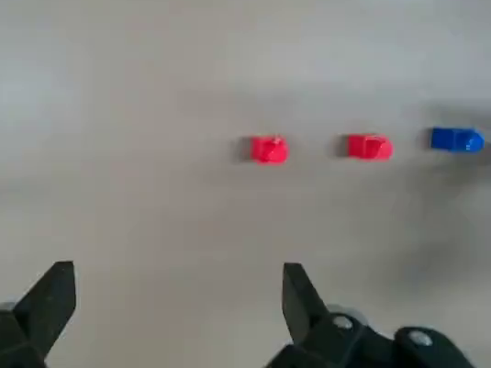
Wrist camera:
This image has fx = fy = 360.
In the picture, is moving to the carried blue block located at (450, 139) from the centre a move towards or away from the left edge? Return JSON. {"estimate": "away from"}
To switch this shot from landscape to portrait, suppose you rotate it a quarter turn to the left, counterclockwise. Would the carried blue block located at (450, 139) then sit above or below the red block located at (366, 147)? Return JSON. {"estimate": "above"}
